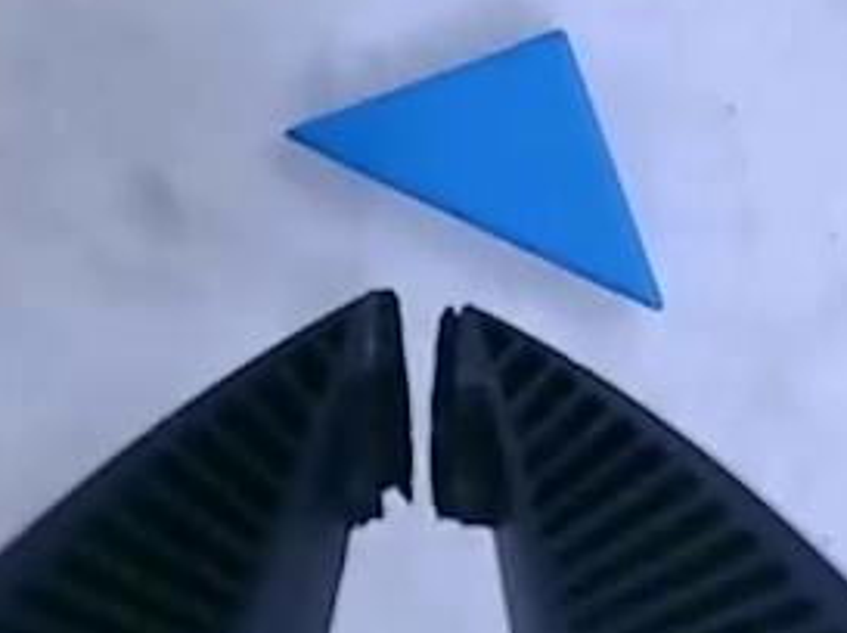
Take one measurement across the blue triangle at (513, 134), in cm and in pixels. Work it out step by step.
Real size ~ 2.5 cm
Edges: (472, 225), (562, 31)
Apparent size = sqrt((562 - 472)**2 + (225 - 31)**2) = 214 px
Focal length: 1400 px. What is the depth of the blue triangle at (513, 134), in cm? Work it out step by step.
Depth = focal length * real size / apparent size = 1400 * 2.5 / 214 = 16.4 cm
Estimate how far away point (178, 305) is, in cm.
16.9
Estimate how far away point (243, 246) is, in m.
0.168
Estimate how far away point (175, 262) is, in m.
0.169
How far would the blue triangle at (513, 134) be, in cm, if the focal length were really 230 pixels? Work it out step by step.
Depth = focal length * real size / apparent size = 230 * 2.5 / 214 = 2.7 cm
